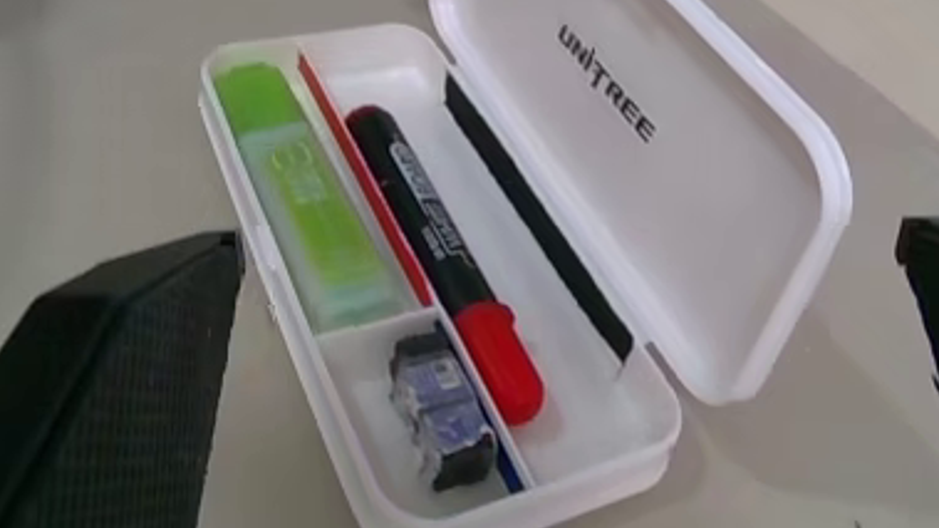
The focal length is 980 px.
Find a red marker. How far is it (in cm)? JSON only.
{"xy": [481, 321], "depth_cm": 26.3}
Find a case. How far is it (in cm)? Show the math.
Pixel: (642, 187)
Edge pixels: (306, 391), (708, 12)
Size in pixels = sqrt((708 - 306)^2 + (391 - 12)^2) = 552 px
Physical size: about 13.9 cm
Distance = focal length * physical size / size in pixels = 980 * 13.9 / 552 = 24.7 cm
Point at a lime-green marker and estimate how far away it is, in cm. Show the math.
Pixel: (345, 286)
Edge pixels: (267, 211), (337, 180)
Size in pixels = sqrt((337 - 267)^2 + (211 - 180)^2) = 77 px
Physical size: about 2.3 cm
Distance = focal length * physical size / size in pixels = 980 * 2.3 / 77 = 29.3 cm
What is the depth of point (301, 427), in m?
0.254
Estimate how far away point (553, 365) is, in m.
0.273
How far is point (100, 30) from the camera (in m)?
0.375
